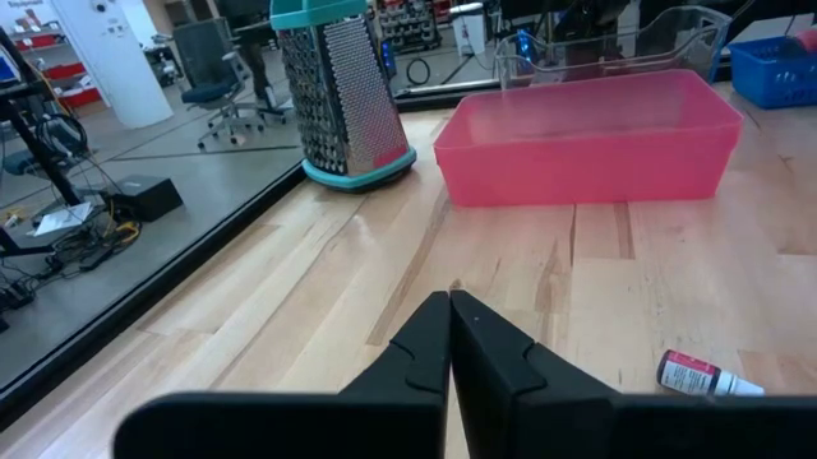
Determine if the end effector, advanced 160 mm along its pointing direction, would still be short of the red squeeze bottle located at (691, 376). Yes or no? no
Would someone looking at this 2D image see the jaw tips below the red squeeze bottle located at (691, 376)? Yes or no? No.
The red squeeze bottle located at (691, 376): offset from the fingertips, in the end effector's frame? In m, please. In the end effector's own frame, reaching the red squeeze bottle located at (691, 376) takes a move of 0.127 m right, 0.080 m down and 0.069 m forward.
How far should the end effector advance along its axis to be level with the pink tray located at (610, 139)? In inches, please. The pink tray located at (610, 139) is 9.7 in ahead.
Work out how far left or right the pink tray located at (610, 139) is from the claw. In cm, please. My estimate is 15.2 cm right.
